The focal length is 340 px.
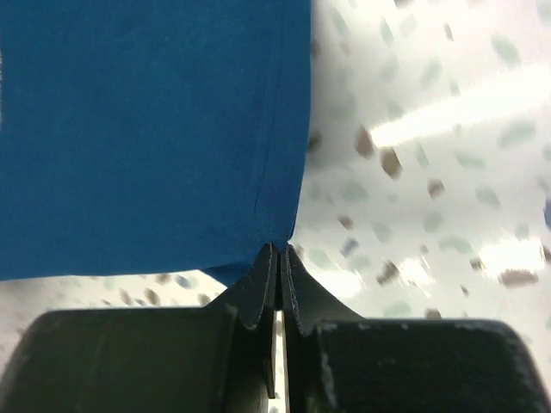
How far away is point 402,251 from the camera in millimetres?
244

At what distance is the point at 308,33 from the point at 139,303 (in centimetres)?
31.3

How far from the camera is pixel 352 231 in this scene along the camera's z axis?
256mm

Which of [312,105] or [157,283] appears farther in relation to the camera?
[157,283]

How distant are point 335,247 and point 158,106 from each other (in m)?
0.17

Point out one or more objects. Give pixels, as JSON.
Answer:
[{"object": "navy blue cotton t-shirt", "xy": [146, 128]}]

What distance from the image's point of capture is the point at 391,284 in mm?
251

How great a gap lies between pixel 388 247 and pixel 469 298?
6.3 centimetres

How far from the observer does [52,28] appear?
256 mm

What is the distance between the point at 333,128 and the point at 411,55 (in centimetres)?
6.9

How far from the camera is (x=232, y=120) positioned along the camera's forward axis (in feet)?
0.74

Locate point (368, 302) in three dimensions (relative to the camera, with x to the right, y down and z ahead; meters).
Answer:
(0.067, 0.070, 0.260)

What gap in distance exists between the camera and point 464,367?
0.03 meters

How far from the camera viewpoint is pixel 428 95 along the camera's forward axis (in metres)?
0.22

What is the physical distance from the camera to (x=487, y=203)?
21.6 cm

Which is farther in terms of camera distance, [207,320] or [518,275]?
[518,275]

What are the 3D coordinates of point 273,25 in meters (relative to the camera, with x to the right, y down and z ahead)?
(-0.006, -0.131, 0.236)

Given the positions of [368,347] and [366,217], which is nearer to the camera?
[368,347]
